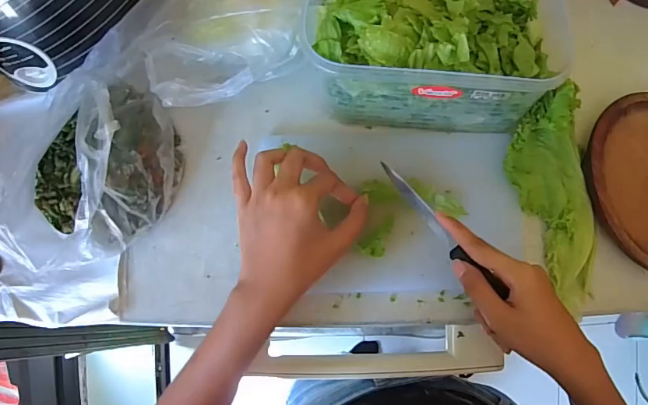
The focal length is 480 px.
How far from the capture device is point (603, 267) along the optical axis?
15.85 inches

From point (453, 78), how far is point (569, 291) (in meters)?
0.228

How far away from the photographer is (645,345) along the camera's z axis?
3.929 ft

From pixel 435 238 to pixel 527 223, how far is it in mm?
94

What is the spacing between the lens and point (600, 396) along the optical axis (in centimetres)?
31.3

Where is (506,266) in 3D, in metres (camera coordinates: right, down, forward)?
(0.137, 0.047, 0.341)

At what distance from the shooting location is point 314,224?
364 millimetres

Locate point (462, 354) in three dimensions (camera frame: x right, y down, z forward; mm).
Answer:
(129, 142, 421)

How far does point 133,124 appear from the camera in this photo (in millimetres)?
428

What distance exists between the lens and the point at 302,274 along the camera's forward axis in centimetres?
36.2

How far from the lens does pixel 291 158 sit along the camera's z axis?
0.391 meters

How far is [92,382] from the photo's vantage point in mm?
1332

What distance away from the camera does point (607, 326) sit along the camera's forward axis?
1252 millimetres

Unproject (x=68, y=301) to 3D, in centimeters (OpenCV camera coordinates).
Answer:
(-26.2, 9.4, 43.1)
